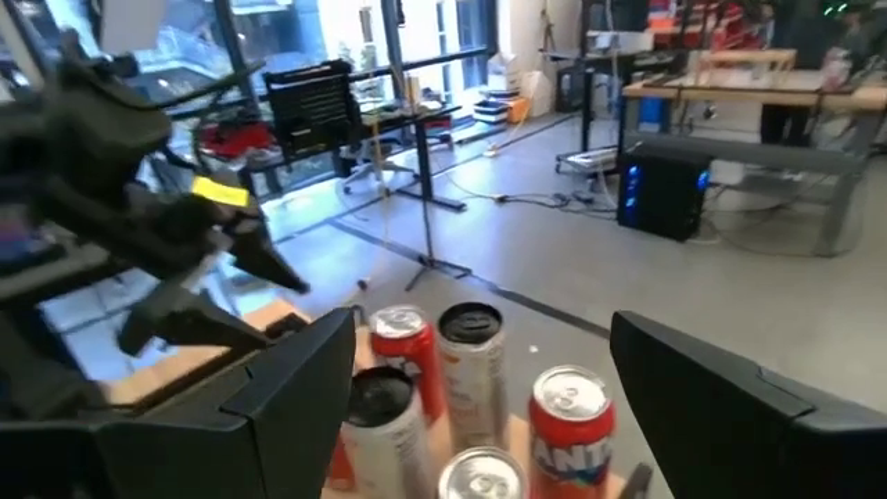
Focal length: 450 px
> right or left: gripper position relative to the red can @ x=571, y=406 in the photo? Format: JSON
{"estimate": "left"}
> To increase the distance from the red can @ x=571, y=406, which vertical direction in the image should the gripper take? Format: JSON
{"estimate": "up"}
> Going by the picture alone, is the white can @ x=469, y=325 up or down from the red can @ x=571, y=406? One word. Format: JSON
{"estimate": "up"}
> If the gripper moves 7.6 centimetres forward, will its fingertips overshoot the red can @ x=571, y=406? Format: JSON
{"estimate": false}
